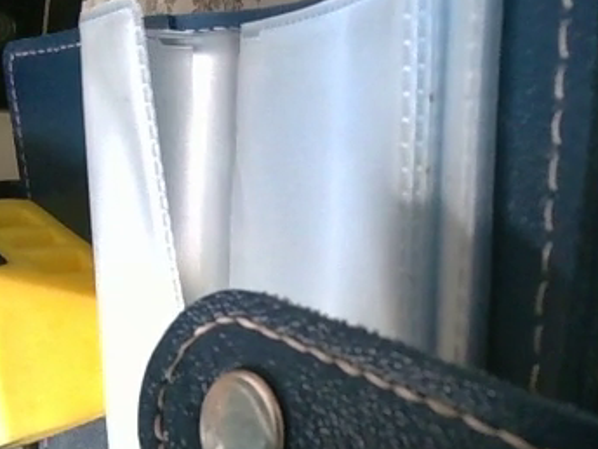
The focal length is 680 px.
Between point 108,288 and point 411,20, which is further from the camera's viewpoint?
point 108,288

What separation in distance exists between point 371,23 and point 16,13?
0.13 m

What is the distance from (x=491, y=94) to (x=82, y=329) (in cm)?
9.1

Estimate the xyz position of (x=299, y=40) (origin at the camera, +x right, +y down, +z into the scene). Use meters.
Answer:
(0.000, -0.021, 0.079)

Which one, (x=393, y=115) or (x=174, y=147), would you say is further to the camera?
(x=174, y=147)

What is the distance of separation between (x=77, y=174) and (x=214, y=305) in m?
0.09

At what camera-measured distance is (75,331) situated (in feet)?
0.41

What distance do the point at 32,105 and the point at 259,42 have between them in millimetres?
84

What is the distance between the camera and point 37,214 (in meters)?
0.15

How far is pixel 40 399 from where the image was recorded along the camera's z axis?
0.409ft

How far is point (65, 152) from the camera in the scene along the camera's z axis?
14.3cm

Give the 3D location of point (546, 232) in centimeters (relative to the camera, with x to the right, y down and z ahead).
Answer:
(2.0, 0.1, 5.5)

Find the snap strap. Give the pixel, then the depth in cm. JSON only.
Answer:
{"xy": [240, 428], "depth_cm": 5.6}

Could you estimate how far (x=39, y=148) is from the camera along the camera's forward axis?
0.497 feet

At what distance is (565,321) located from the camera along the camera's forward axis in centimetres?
5.4

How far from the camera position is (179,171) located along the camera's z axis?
0.09 metres

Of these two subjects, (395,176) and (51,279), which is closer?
(395,176)

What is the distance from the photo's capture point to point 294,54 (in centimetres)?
8.0
